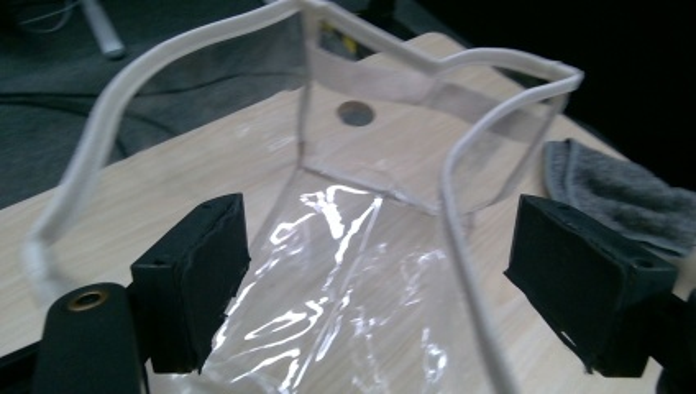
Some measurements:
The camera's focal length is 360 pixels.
deeper of the spot at <128, 43> and the spot at <271, 100>:
the spot at <128, 43>
nearer to lens (the spot at <32, 204> / the spot at <168, 317>):
the spot at <168, 317>
the spot at <504, 330> / the spot at <329, 330> distance:
16.0 cm
farther from camera (the spot at <504, 330> vs the spot at <626, 168>):
the spot at <626, 168>
depth at the spot at <329, 330>:
30.9 cm
est. distance the spot at <128, 43> to the spot at <271, 100>:
141.0 cm
